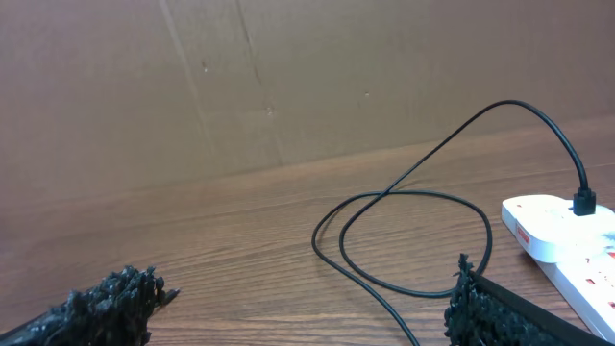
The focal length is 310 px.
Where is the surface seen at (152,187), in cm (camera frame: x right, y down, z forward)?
(-35.7, 3.8, 72.8)

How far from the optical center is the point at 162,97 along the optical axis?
63.3 cm

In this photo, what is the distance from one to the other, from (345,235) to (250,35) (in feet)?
1.296

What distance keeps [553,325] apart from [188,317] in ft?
1.169

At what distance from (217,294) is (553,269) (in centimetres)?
33.7

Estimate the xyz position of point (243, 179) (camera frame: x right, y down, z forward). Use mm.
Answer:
(-127, 16, 648)

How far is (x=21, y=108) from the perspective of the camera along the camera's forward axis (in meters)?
0.685

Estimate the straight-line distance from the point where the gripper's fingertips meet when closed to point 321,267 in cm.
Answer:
27.9

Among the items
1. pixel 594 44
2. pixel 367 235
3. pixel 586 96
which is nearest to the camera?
pixel 367 235

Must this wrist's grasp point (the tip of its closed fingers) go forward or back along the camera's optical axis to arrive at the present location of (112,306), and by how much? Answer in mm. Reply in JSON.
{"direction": "back", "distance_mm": 20}

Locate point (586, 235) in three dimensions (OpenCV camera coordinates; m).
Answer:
(0.229, 0.052, 0.252)

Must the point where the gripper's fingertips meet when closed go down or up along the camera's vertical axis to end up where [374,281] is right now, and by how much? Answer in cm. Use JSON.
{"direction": "down", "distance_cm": 8.0}

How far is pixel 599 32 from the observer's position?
491mm

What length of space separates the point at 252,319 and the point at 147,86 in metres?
0.519

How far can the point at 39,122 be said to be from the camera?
2.278 feet

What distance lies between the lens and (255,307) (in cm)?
33.3

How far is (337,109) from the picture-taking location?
59.7cm

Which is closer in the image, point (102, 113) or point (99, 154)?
point (102, 113)

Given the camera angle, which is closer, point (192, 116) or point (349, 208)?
point (349, 208)

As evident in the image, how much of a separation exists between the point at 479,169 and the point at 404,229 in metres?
0.177

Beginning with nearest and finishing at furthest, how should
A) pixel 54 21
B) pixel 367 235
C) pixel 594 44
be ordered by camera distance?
pixel 367 235, pixel 594 44, pixel 54 21

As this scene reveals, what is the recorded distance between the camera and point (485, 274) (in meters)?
0.301

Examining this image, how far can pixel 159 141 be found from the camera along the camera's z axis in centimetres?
67.7

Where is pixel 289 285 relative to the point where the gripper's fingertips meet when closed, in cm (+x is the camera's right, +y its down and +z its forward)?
(-1.7, 9.3, 25.4)

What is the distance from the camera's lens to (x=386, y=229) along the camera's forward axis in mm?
397

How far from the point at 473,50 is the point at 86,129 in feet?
2.602

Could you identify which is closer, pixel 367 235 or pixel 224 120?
pixel 367 235
